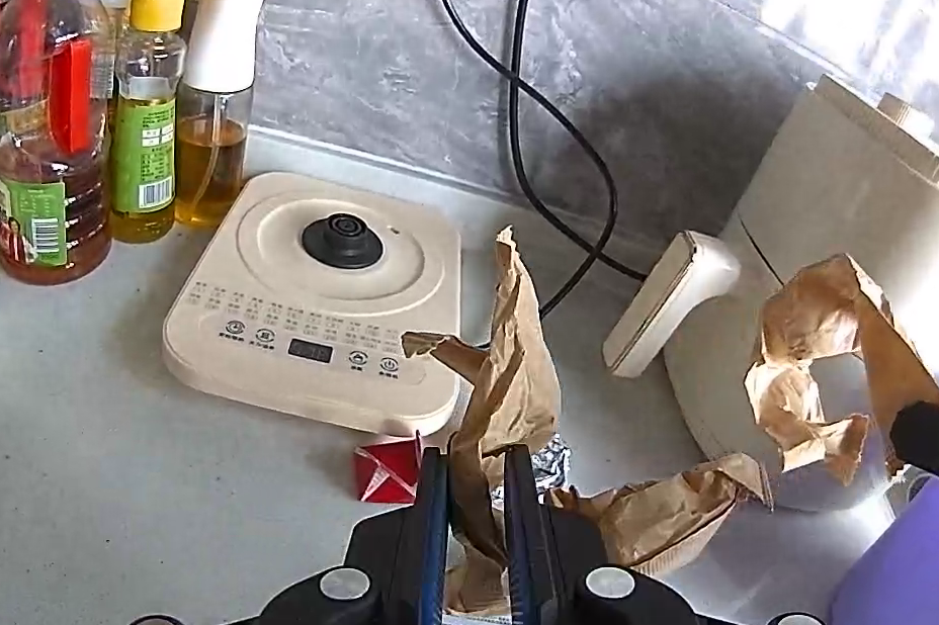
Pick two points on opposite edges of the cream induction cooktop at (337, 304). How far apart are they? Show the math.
Actual span ~ 16.1 cm
Endpoints: (195, 270), (449, 332)
Span in the image = sqrt((449 - 195)**2 + (332 - 270)**2) = 261 px
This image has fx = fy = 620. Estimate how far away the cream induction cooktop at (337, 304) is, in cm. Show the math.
Depth = focal length * actual span / span in the image = 620 * 16.1 / 261 = 38.2 cm
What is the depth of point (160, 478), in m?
0.27
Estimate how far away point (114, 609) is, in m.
0.21
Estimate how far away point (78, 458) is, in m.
0.26
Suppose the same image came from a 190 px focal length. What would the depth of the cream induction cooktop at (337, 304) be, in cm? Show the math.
Depth = focal length * actual span / span in the image = 190 * 16.1 / 261 = 11.7 cm
